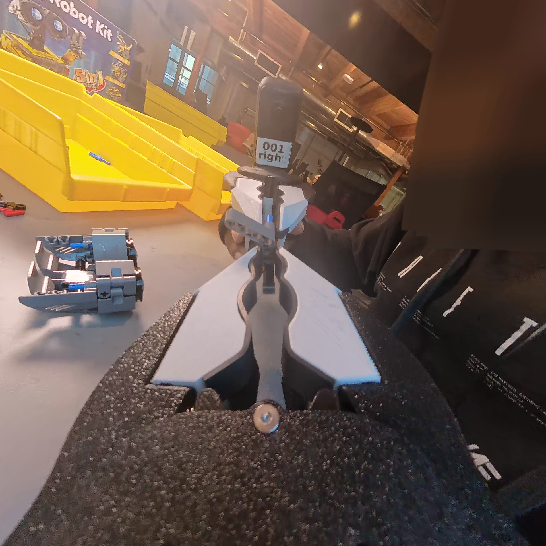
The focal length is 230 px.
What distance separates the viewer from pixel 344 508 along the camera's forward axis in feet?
0.13

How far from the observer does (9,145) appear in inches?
9.99

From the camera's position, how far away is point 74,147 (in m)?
0.43

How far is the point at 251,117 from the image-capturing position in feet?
15.61

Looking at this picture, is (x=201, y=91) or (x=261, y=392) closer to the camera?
(x=261, y=392)

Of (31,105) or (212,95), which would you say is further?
(212,95)

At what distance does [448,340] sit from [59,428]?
30.7 cm

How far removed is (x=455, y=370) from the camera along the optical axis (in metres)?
0.21

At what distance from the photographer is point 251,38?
4.54m

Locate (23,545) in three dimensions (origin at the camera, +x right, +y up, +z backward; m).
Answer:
(-0.042, -0.046, -0.039)

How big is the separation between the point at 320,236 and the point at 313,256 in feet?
0.12

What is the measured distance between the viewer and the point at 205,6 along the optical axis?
12.957 ft

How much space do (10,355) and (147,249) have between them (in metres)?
0.17

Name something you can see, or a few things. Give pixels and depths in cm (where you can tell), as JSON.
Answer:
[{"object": "blue pin", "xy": [268, 218]}, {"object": "grey perforated beam", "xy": [249, 227], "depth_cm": 12.4}, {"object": "kit box", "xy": [59, 44], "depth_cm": 41.8}, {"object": "grey table", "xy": [44, 384], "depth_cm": 13.5}, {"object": "black beam", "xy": [267, 274], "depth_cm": 13.7}]

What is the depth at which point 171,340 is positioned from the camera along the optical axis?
75 millimetres

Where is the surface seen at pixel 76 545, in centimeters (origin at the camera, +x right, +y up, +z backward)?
(-3.1, -4.3, -3.6)

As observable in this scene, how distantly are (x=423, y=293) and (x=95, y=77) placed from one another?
29.11 inches

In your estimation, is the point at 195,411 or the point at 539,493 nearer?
the point at 195,411
